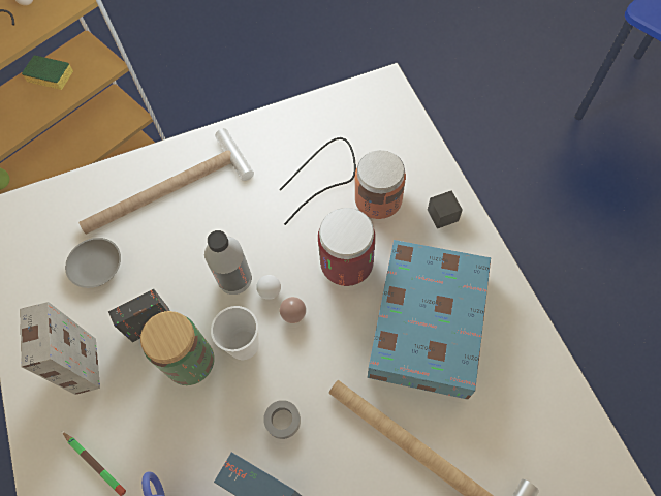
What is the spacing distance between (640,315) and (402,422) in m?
1.184

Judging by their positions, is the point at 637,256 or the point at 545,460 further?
the point at 637,256

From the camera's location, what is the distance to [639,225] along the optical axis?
1.872m

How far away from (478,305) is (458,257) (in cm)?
8.3

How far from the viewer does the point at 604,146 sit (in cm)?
200.9

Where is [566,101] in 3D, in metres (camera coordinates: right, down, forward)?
(0.839, -0.520, 2.096)

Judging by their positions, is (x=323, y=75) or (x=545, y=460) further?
(x=323, y=75)

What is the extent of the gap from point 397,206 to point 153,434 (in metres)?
0.533

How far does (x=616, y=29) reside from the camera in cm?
223.9

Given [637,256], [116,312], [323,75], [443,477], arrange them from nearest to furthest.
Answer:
[443,477]
[116,312]
[637,256]
[323,75]

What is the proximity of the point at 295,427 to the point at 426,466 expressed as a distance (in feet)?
0.638

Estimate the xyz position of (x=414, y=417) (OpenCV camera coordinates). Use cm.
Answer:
(12.6, 25.5, 88.3)

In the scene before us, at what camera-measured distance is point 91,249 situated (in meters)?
1.016

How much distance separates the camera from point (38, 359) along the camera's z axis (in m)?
0.766

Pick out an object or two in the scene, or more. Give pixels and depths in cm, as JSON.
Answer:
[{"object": "jar", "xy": [346, 246], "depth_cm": 88.2}, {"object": "box", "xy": [137, 313], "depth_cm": 88.0}, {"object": "block", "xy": [444, 209], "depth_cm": 99.1}, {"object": "bowl", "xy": [93, 262], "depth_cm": 100.8}]

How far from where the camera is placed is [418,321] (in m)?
0.886

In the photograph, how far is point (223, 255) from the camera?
0.874m

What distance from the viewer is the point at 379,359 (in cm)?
86.3
